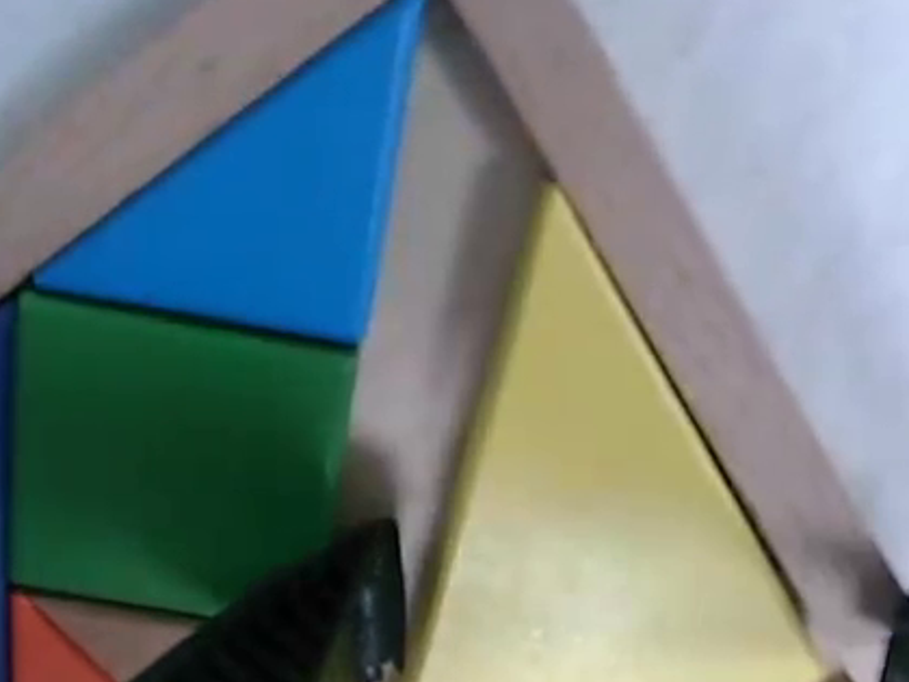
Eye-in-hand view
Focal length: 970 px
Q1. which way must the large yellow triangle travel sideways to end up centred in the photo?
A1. left

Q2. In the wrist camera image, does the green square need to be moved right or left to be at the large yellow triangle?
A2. right

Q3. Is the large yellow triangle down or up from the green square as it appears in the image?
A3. down

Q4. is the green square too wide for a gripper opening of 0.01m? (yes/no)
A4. yes

